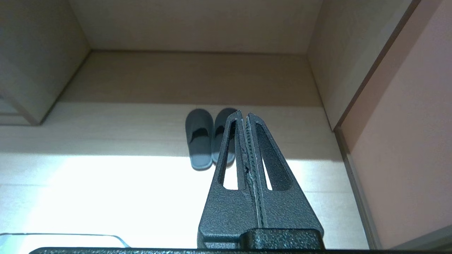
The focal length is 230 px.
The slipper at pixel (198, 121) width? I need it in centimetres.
Around 9 cm
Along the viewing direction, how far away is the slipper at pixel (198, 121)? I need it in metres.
Around 0.86 m
